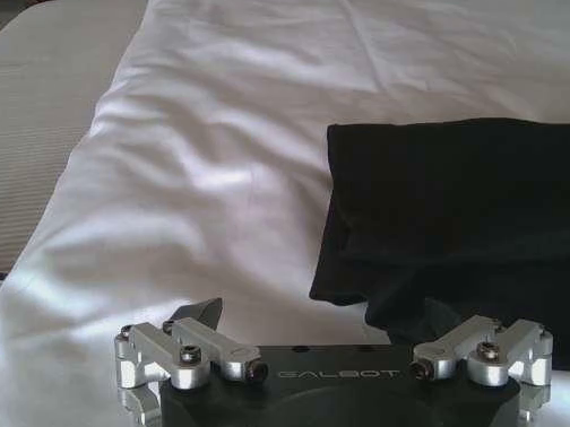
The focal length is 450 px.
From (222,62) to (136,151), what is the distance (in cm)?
18.7

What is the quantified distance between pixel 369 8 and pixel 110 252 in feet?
1.53

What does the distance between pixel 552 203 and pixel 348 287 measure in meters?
0.15

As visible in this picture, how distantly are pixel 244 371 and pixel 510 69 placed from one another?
0.46 m

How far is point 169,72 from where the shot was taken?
19.02 inches

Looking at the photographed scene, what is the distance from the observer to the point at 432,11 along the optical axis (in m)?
0.58

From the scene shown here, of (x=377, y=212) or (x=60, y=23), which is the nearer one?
(x=377, y=212)

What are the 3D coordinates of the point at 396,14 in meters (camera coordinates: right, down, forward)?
(0.144, -0.257, 0.564)

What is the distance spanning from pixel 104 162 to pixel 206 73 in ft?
0.57

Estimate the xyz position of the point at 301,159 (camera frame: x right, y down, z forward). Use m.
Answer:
(0.013, -0.042, 0.347)

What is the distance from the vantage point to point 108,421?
0.21 meters

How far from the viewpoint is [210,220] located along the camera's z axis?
0.31 meters

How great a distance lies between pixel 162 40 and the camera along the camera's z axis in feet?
1.84

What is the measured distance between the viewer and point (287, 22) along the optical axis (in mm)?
567

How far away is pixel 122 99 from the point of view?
0.45m

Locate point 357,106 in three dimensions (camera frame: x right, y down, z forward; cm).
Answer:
(6.8, -9.9, 40.9)

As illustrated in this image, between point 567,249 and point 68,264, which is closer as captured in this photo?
point 567,249

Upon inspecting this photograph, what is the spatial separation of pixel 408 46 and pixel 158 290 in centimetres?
38.2

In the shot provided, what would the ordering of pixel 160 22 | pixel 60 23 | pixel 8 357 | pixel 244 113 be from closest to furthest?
pixel 8 357 → pixel 244 113 → pixel 160 22 → pixel 60 23

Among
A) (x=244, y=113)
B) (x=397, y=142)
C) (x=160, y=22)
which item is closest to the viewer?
(x=397, y=142)

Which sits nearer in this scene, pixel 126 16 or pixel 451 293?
pixel 451 293

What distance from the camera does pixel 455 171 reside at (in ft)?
1.03

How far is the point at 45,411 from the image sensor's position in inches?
8.52
